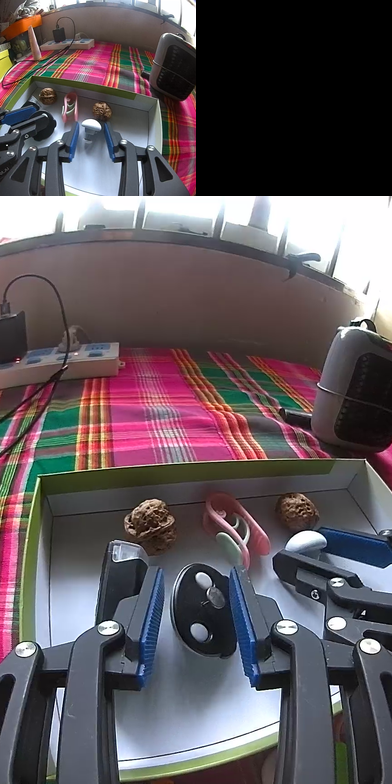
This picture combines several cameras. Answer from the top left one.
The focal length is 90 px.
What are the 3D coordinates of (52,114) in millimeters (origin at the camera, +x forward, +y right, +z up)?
(138, -75, -26)

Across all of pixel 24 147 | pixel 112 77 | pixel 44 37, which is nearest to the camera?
pixel 24 147

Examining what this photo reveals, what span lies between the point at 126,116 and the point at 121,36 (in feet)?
1.36

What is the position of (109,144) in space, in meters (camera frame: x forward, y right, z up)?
(0.082, 0.012, -0.045)

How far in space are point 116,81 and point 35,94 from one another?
0.18 m

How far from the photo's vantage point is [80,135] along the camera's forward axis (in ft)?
0.39

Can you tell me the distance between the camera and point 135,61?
26.6cm

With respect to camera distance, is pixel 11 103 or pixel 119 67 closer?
pixel 11 103

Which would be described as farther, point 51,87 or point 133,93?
point 51,87

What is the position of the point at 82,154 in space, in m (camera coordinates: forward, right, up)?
(0.103, -0.019, -0.073)

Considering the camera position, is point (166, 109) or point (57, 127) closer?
point (57, 127)

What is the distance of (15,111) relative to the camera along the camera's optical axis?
0.09 m

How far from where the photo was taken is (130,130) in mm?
124

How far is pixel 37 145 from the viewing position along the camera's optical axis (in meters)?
0.10

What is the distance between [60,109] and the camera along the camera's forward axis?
0.475ft

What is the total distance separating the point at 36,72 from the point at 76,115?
202mm

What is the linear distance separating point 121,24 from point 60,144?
1.619 ft

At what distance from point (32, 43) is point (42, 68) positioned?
0.12 metres

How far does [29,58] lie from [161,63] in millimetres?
467

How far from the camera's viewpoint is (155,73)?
0.15 meters

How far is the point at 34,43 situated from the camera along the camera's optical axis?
0.23m

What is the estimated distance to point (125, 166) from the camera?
4.9 cm

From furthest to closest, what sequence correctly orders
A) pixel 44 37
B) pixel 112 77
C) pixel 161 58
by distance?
pixel 44 37, pixel 112 77, pixel 161 58
